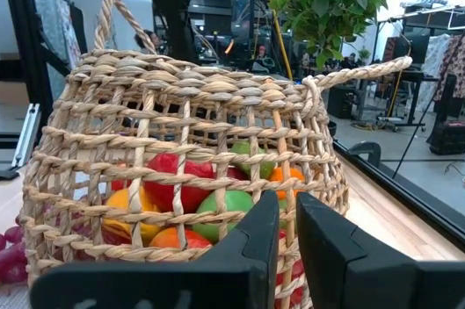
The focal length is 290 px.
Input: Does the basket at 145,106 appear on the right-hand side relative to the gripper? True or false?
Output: false
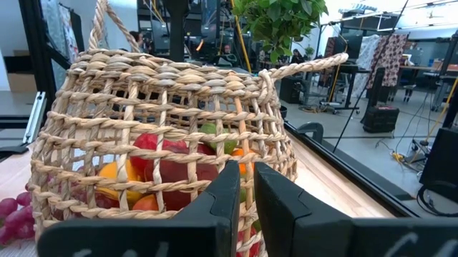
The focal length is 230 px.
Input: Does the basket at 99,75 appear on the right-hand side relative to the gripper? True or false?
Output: false
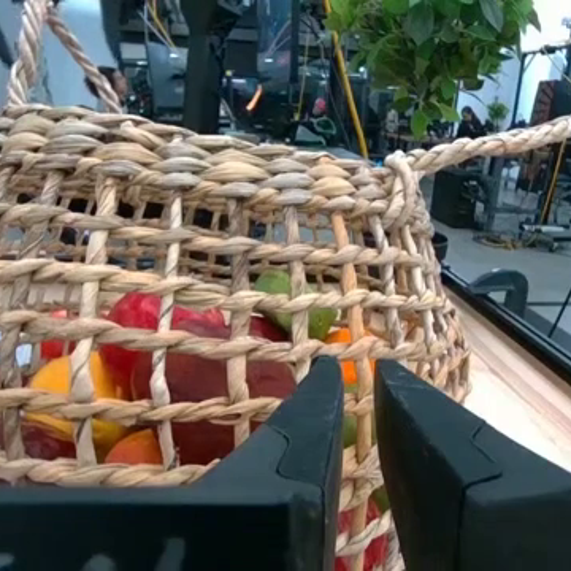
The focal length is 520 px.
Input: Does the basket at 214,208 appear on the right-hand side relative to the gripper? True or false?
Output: false
